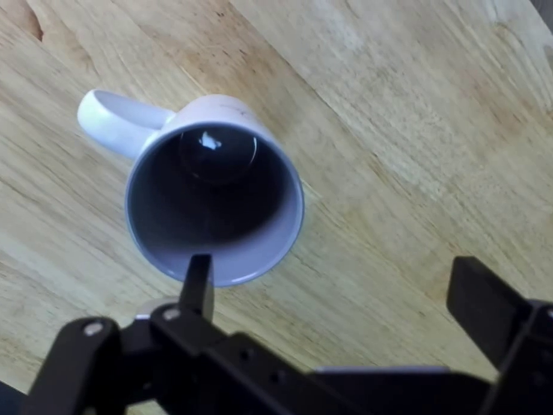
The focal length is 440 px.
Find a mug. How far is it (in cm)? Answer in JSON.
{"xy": [216, 204], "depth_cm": 31.0}
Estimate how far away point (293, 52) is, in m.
0.301
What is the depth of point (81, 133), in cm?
31.7
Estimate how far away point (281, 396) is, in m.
0.079
